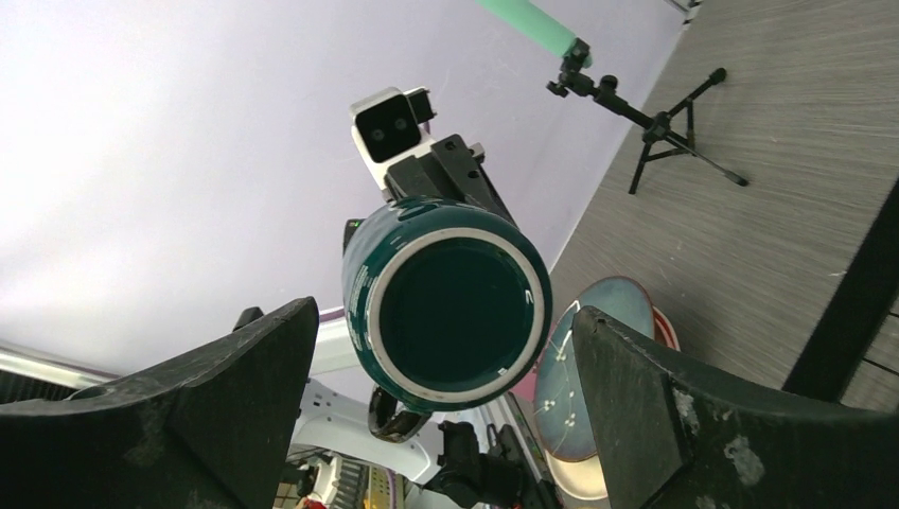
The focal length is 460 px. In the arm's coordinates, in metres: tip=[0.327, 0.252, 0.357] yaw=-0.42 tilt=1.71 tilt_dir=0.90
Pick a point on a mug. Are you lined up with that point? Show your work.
Mug: at (447, 296)
Going straight down, the gripper lands: right of the image
Error right in the image ≈ -0.010 m
Error up in the image ≈ 0.022 m
Image right, in the arm's axes = (cos(yaw), sin(yaw)) = (cos(-0.42), sin(-0.42)) = (0.913, -0.408)
Image up, in the arm's axes = (-sin(yaw), cos(yaw)) = (0.408, 0.913)
Move = error right × image right + error up × image up = -0.010 × (0.913, -0.408) + 0.022 × (0.408, 0.913) = (0.000, 0.024) m
New position = tip + move = (0.327, 0.252) + (0.000, 0.024) = (0.327, 0.276) m
Distance to move = √(0.000² + 0.024²) = 0.024 m
Lined up (within 0.02 m)? 0.024 ≥ 0.02, so no
